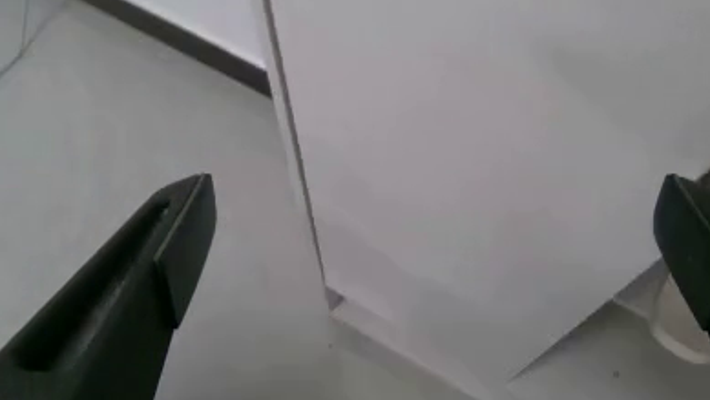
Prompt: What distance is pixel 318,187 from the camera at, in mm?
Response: The depth is 539 millimeters.

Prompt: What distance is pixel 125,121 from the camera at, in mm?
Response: The depth is 1111 millimeters.

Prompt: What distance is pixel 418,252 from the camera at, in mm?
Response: The depth is 538 millimeters.

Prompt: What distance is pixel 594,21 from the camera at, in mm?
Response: The depth is 238 millimeters.

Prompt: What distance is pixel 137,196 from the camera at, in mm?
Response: The depth is 1038 millimeters.

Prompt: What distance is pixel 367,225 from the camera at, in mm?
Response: The depth is 549 millimeters.

